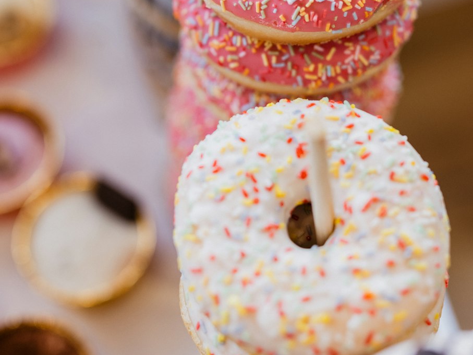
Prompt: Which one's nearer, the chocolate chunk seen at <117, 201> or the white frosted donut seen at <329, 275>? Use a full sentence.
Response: Between the chocolate chunk seen at <117, 201> and the white frosted donut seen at <329, 275>, the lens is nearest to the white frosted donut.

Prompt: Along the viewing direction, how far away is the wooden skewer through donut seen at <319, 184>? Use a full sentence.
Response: Seen from the camera, the wooden skewer through donut seen at <319, 184> lies at a depth of 0.367 m.

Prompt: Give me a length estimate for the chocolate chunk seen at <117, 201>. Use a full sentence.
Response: Tip to tip, the chocolate chunk seen at <117, 201> measures about 0.026 m.

